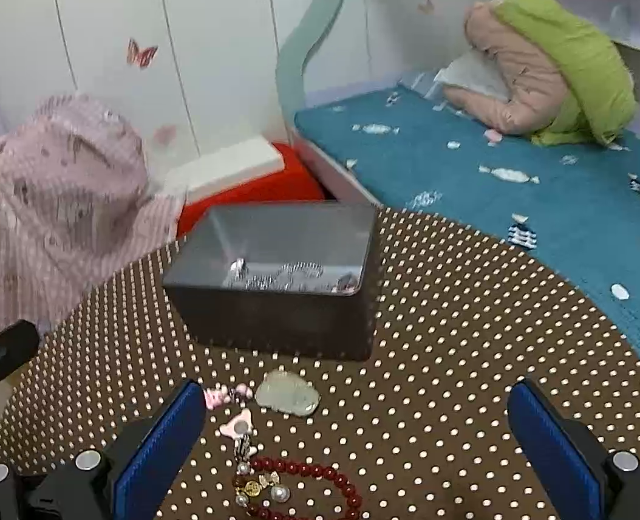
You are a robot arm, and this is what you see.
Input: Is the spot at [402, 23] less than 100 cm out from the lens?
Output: No.
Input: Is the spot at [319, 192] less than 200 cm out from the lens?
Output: Yes.
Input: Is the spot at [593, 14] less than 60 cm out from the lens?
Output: No.
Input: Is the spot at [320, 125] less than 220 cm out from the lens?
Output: Yes.
